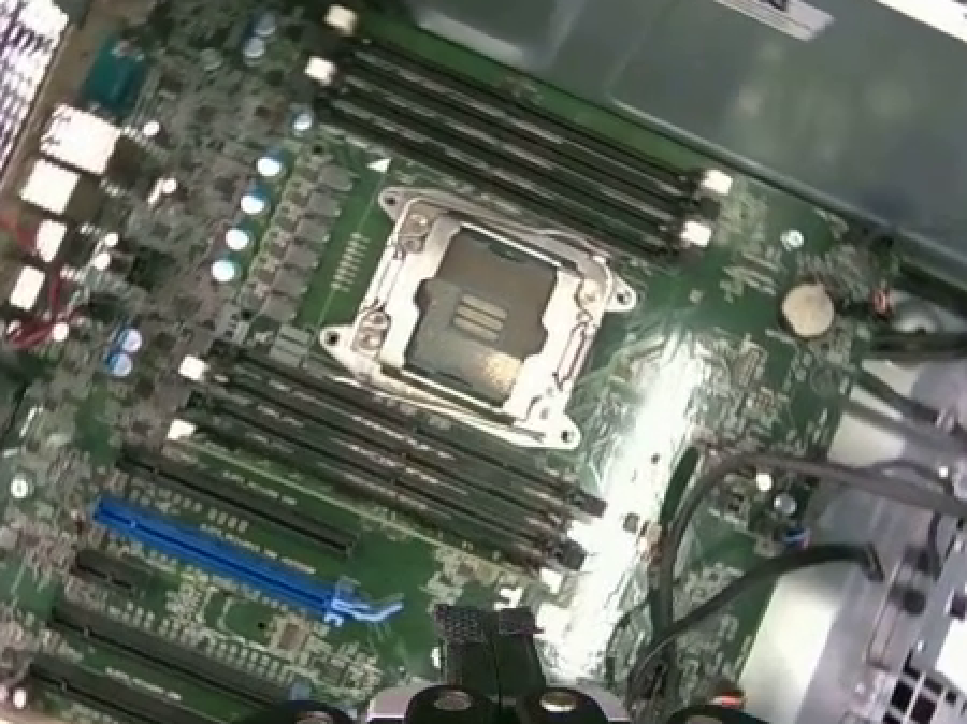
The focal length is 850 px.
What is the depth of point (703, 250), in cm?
31.1
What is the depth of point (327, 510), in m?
0.312
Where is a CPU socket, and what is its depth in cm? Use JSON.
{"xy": [482, 312], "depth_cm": 31.6}
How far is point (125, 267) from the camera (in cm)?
31.1
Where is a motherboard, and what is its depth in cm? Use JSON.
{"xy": [415, 323], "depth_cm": 31.1}
